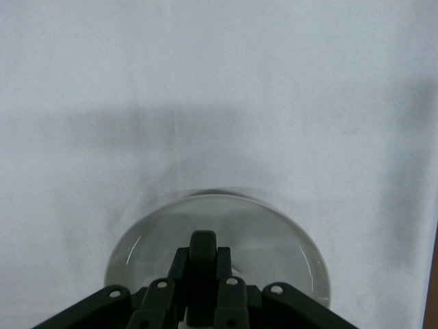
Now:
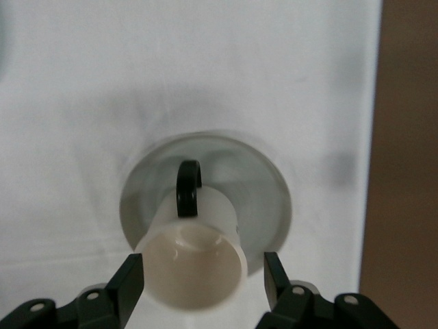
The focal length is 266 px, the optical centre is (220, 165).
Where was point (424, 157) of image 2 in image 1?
out of view
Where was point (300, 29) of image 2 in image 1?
[353, 69]
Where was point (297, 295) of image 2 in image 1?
on the gripper
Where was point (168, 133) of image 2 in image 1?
[175, 187]
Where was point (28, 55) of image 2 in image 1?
[10, 83]
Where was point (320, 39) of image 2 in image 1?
[379, 83]
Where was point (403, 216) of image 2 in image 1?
out of view
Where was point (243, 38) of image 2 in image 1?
[280, 77]
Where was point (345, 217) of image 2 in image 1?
[398, 308]
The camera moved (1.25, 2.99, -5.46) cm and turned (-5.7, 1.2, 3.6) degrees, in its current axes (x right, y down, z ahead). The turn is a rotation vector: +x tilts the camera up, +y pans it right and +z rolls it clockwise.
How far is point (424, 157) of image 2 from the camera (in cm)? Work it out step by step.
Match in image 1: out of view, so can't triangulate
Depth ≈ 25.9 cm
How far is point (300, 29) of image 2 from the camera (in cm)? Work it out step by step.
Match in image 1: (353, 69)
Lens distortion: small
Corrected for the turn = (353, 69) rotated by (5.7, -1.2, -3.6) degrees = (344, 31)
Disparity in x = 344 − 300 = 44 px
Pixels from centre = 344 − 220 = 124 px
Depth = (focal length × move right − pixels from centre × move ahead) / disparity = (266 × 1.25 − 124 × (-5.46)) / 44 = (332.5 − (-677.04)) / 44 = 1009.54 / 44 = 22.9 cm
